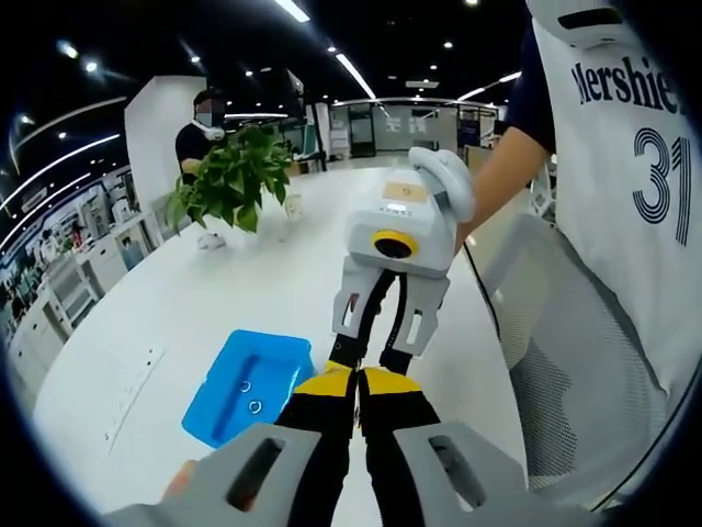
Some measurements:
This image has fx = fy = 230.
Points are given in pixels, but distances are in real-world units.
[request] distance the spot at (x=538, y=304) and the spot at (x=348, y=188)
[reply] About 1.007 metres, straight-line.
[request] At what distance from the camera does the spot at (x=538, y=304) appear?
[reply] About 0.266 metres.
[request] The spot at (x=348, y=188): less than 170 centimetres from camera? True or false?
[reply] true
